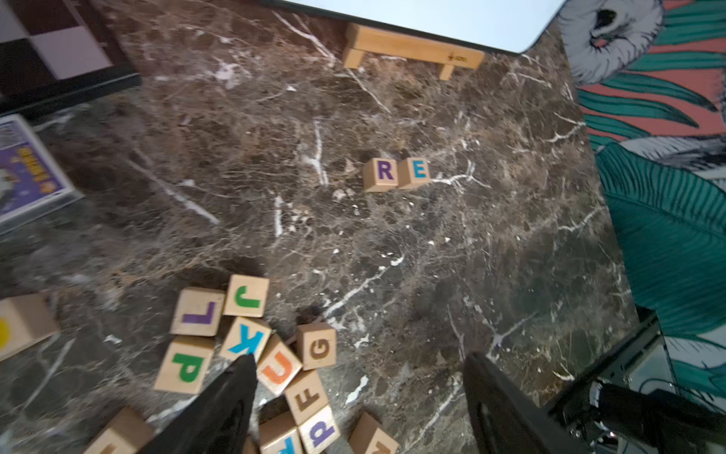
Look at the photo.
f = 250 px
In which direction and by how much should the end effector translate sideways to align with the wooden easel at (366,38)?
right: 0.011 metres
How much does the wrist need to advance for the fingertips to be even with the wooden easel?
approximately 0.259 metres
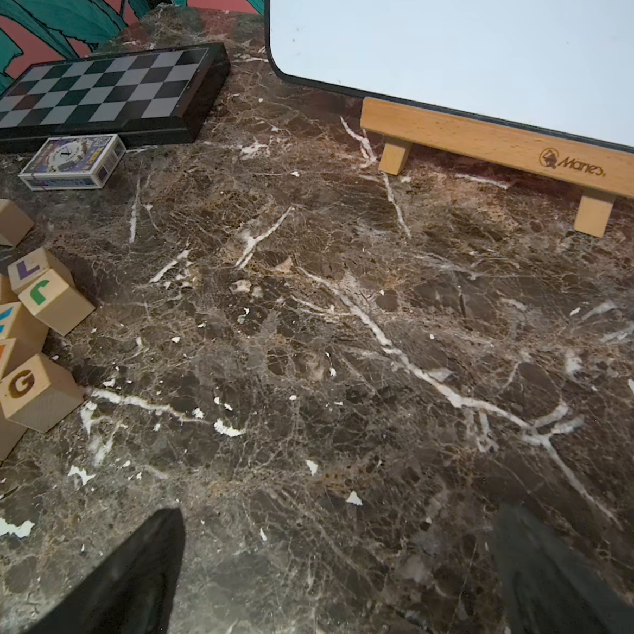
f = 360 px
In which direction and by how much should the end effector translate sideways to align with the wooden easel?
right: 0.167 metres
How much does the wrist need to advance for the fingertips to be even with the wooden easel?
approximately 0.173 metres
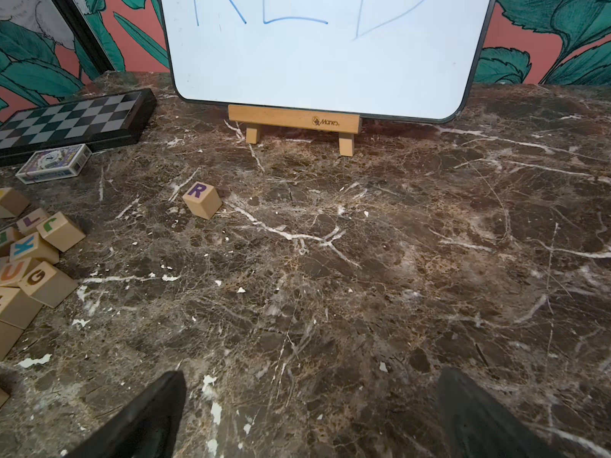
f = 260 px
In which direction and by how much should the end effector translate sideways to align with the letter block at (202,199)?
left: 0.130 metres
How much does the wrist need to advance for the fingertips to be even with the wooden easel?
approximately 0.335 metres
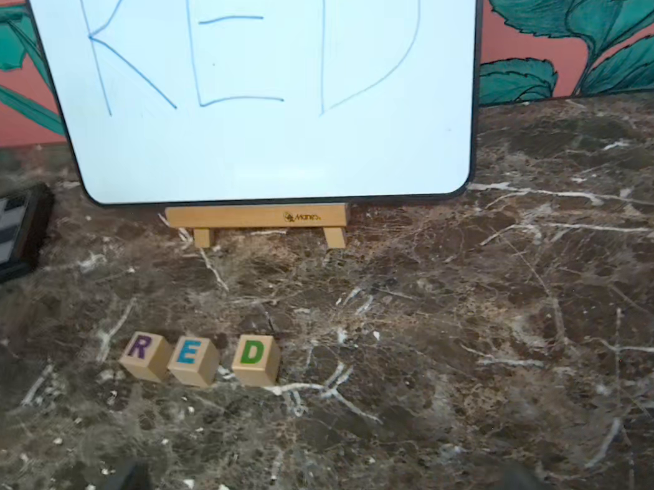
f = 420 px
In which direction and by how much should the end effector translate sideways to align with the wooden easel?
left: 0.042 metres
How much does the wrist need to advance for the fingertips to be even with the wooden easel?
approximately 0.331 metres
